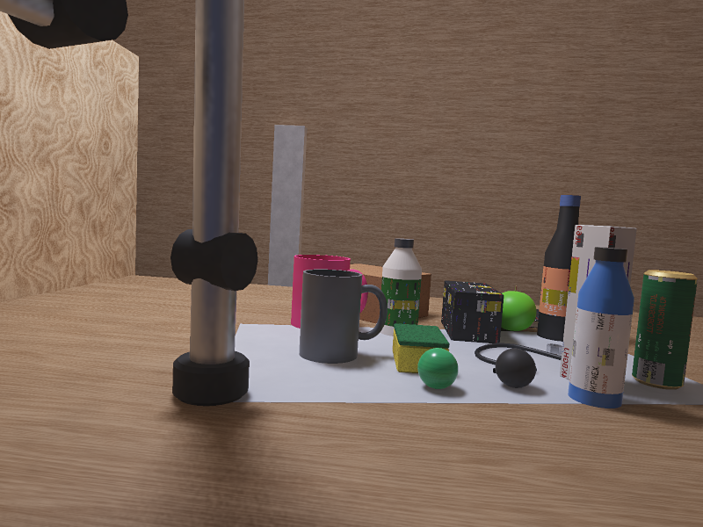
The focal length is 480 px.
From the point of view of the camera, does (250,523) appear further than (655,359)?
No

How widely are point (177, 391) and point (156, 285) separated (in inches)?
27.20

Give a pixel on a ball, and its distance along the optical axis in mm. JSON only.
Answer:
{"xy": [438, 368], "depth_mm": 494}

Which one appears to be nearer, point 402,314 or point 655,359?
point 655,359

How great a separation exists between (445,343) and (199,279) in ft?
0.933

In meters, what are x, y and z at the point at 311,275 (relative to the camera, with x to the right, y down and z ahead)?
(-0.048, 0.014, 0.579)

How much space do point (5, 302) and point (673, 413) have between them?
96.3 cm

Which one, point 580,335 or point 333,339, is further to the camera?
point 333,339

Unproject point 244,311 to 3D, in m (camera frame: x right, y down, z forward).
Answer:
(-0.189, 0.085, 0.853)

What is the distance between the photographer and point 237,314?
828 mm

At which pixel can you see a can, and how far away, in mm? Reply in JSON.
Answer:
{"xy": [664, 328], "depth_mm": 551}

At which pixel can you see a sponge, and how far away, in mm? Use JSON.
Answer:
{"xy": [415, 344], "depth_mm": 557}

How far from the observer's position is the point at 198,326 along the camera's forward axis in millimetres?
439

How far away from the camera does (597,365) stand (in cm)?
48.6

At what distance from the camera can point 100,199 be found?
1.058 m

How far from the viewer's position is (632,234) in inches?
21.05

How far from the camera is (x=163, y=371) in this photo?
52.0cm

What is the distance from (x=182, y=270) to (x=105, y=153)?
77.7cm

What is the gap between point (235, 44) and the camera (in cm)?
41.9

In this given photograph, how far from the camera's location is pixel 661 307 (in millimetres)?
552

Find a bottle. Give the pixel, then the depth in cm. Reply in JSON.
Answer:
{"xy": [402, 285], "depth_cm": 72.4}
